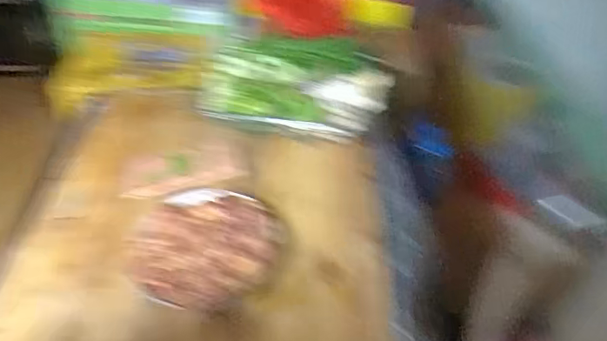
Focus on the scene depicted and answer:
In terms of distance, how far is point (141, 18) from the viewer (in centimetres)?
104.9

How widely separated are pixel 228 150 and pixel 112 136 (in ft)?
0.684

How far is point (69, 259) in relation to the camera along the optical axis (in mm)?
633

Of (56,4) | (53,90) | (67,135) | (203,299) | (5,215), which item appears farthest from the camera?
(5,215)

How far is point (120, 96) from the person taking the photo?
0.912 metres

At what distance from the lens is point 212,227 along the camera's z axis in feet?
1.943

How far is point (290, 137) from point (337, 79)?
0.148 m

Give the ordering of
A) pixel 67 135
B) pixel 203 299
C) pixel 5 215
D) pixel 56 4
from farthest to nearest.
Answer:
1. pixel 5 215
2. pixel 56 4
3. pixel 67 135
4. pixel 203 299

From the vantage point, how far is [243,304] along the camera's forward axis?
55.1 cm

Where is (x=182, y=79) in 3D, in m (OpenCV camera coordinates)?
(-0.234, -0.175, 0.946)

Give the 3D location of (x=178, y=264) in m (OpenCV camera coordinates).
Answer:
(-0.144, 0.108, 0.564)

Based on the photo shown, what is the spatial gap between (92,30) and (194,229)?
0.684 m

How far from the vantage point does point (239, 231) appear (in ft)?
1.928

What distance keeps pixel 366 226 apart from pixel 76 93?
62.2cm

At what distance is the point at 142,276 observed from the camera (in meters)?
0.557

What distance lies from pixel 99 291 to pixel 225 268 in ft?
0.554

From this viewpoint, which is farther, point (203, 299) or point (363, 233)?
point (363, 233)

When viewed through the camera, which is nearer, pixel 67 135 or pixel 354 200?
pixel 354 200

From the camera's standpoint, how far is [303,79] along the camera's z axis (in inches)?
32.85

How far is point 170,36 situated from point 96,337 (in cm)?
68.3

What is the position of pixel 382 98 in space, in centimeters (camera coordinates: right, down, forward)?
(12.7, -11.5, 78.8)

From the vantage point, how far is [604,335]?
0.418 meters

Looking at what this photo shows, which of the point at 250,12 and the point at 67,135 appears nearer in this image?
the point at 67,135
